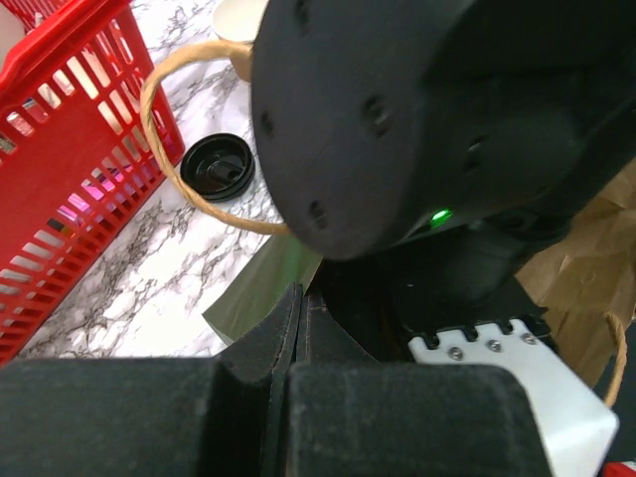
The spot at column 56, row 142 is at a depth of 32.8 cm.
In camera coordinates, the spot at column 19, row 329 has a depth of 40.6 cm.
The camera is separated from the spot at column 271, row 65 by 8.5 cm.
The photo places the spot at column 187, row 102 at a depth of 54.8 cm.
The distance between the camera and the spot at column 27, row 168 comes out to 31.7 cm.
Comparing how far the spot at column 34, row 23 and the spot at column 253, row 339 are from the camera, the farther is the spot at column 34, row 23.
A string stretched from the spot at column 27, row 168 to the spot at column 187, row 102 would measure 27.4 cm.
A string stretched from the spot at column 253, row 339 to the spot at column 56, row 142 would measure 33.5 cm.
